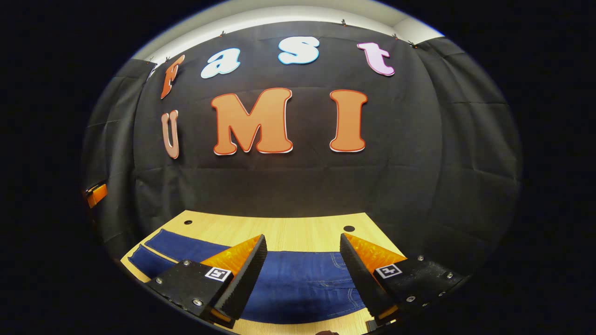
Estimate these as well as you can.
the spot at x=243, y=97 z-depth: 56.3 cm
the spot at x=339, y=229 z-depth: 56.9 cm
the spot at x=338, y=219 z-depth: 65.3 cm
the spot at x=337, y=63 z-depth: 52.3 cm
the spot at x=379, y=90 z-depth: 54.4 cm
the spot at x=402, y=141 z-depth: 57.2 cm
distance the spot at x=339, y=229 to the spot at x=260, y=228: 33.6 cm
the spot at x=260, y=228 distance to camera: 59.3 cm
